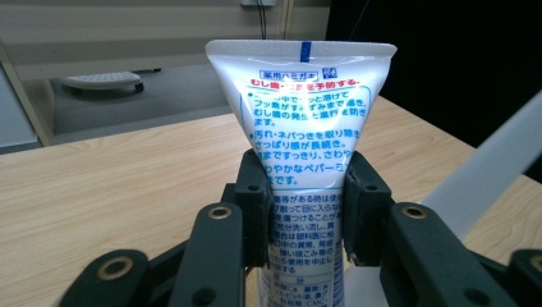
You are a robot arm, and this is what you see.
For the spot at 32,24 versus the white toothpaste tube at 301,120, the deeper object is the spot at 32,24.
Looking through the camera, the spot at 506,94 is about 75.4 centimetres away.
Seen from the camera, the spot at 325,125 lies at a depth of 8.9 centimetres.
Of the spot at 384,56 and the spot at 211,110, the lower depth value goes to the spot at 384,56.
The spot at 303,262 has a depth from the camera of 8.7 centimetres.
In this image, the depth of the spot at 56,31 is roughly 98.2 centimetres.
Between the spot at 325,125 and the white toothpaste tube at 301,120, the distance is 0.8 centimetres.
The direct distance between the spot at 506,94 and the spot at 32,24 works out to 149.6 centimetres.
